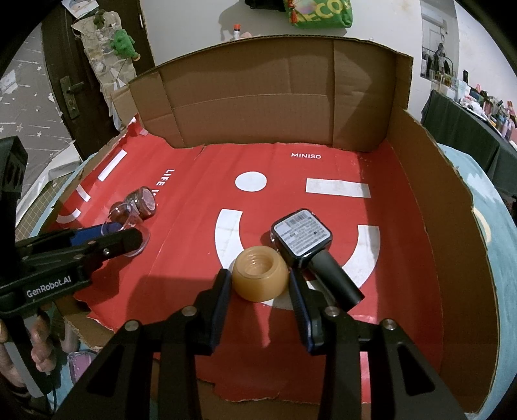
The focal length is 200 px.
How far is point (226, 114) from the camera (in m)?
0.22
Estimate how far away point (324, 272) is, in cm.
11.4
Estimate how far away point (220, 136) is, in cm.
24.8
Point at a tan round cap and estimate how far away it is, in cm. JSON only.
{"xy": [260, 277], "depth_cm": 10.6}
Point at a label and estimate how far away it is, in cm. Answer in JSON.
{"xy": [307, 242], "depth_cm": 12.2}
